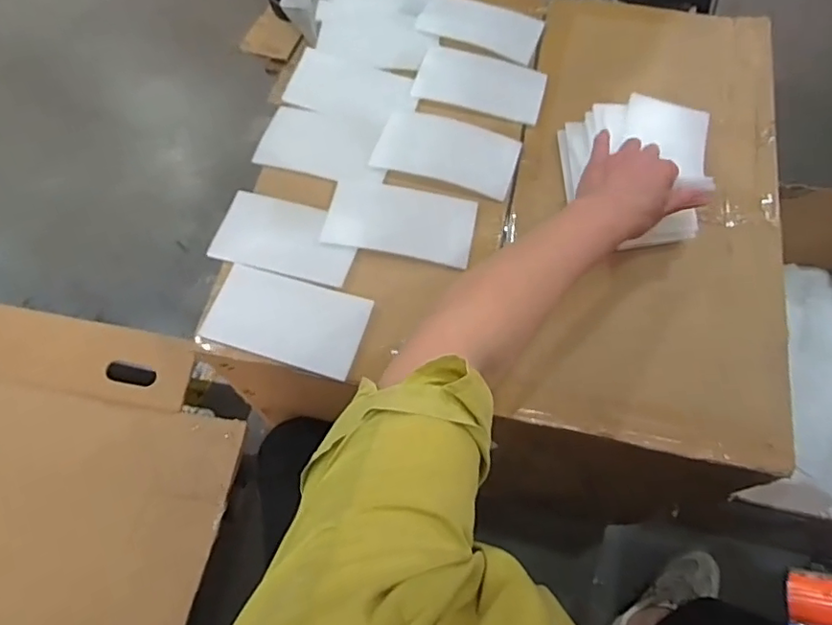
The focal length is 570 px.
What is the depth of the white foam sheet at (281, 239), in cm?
55.6
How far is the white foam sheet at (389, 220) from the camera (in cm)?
56.2
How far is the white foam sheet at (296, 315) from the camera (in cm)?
52.1
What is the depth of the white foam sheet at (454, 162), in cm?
60.0
